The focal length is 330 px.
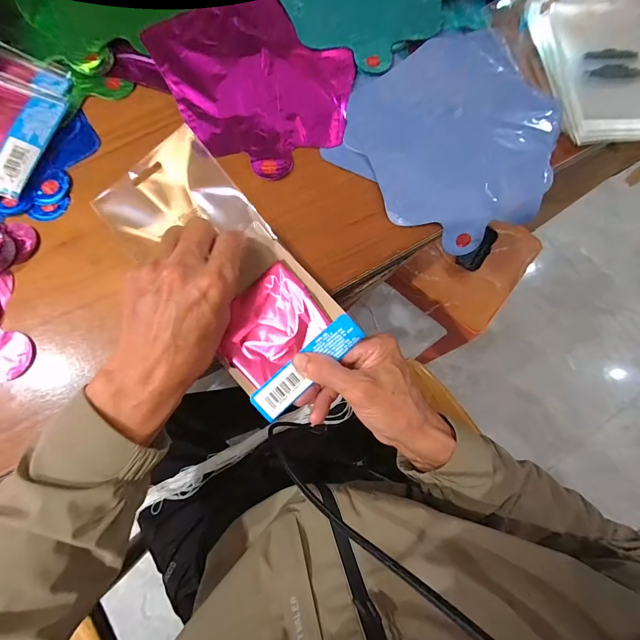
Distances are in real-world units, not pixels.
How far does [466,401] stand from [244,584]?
3.695 feet

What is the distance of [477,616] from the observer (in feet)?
0.625

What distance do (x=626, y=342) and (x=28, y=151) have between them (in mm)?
1648

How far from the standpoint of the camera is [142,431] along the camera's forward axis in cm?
23.0

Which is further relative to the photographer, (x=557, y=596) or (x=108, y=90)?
(x=108, y=90)

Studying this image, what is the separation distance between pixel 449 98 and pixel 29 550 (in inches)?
21.30

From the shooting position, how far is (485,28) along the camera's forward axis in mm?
392

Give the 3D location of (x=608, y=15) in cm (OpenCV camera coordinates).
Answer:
(35.7, -37.7, 41.3)

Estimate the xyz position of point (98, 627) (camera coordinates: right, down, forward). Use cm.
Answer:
(-25.4, 35.3, 38.2)

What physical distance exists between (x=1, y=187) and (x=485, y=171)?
481mm

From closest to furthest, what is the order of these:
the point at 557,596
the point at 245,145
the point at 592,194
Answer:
1. the point at 557,596
2. the point at 245,145
3. the point at 592,194

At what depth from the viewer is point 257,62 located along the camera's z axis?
0.368m

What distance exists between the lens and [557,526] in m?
0.296

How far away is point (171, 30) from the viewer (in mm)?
359

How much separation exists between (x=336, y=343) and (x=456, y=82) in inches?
13.32

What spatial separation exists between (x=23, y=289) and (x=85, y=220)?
8.5cm

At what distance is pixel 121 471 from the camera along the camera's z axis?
0.719 feet

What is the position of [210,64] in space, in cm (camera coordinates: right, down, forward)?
(-11.9, -27.5, 36.0)

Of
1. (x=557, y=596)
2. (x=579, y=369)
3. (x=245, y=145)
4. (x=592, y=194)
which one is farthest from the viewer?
(x=592, y=194)

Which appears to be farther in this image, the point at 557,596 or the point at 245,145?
the point at 245,145

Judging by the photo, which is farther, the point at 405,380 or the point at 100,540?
the point at 405,380

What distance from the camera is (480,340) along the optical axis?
3.889 feet

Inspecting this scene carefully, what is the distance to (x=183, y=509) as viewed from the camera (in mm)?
490
